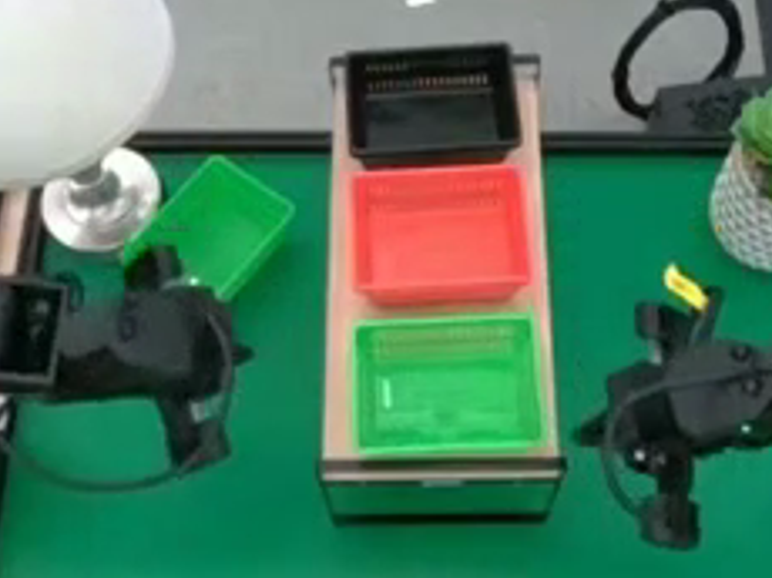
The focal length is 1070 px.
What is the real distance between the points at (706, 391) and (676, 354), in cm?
14.2
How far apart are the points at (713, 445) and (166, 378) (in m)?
0.41
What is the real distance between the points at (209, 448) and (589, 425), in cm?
29.4
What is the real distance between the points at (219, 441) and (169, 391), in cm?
5.9
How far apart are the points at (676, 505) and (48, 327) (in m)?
0.45
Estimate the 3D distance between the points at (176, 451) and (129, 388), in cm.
6.6
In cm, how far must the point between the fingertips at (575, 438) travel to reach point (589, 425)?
2.2
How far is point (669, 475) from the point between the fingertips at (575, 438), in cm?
9.5
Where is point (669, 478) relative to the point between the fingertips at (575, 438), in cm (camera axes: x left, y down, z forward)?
-5.7, 1.9, -7.5
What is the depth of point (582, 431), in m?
0.83
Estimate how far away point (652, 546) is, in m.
0.74
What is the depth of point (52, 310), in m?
0.74
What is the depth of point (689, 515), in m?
0.76
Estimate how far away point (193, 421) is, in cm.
82.9
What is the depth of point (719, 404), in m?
0.66
